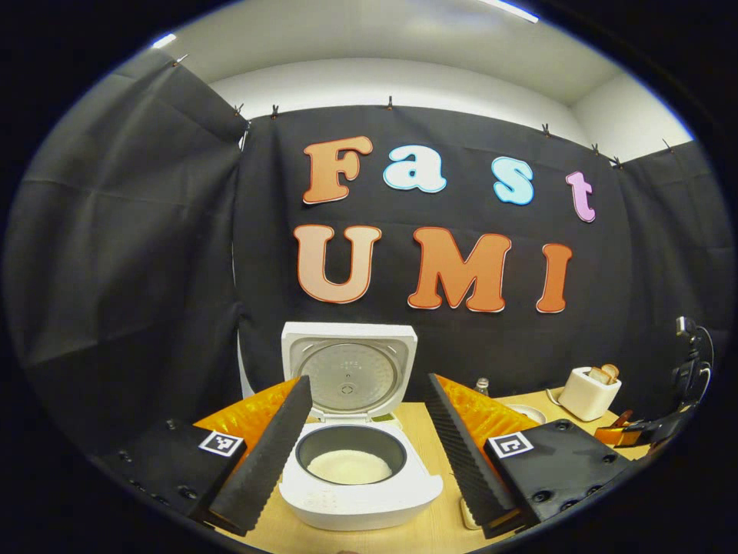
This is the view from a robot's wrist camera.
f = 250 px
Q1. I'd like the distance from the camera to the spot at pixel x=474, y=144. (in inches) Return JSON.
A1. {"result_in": 32.2}

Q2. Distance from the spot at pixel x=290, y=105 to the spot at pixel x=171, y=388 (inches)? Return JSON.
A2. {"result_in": 55.9}

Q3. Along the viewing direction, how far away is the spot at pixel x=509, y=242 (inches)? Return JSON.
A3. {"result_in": 31.9}

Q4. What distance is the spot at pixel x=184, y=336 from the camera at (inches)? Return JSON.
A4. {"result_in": 23.6}

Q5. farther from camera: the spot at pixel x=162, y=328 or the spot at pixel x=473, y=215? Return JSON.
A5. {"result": "spot at pixel x=473, y=215"}

